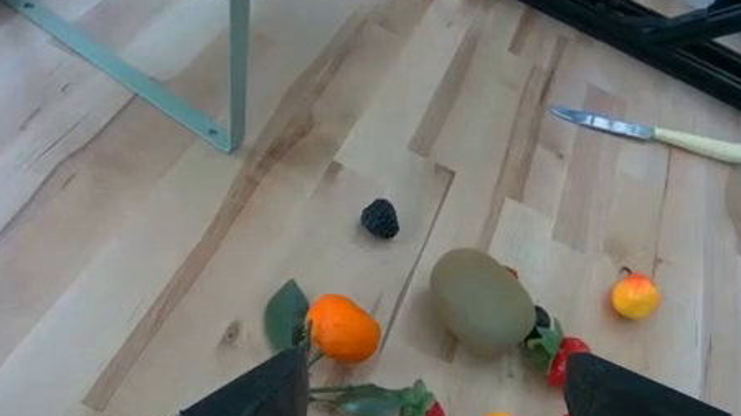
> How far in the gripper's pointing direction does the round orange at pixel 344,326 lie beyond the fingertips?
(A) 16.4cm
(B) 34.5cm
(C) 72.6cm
A
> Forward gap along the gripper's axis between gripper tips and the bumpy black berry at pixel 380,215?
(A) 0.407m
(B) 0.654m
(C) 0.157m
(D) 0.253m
D
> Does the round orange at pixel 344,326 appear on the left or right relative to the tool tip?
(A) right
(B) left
B
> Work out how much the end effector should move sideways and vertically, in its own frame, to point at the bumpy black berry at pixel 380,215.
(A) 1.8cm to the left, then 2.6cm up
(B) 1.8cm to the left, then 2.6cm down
B
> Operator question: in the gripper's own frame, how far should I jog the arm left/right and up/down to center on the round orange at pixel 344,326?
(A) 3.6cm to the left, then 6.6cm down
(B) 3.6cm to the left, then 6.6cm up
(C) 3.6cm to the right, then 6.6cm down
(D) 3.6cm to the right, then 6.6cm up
A
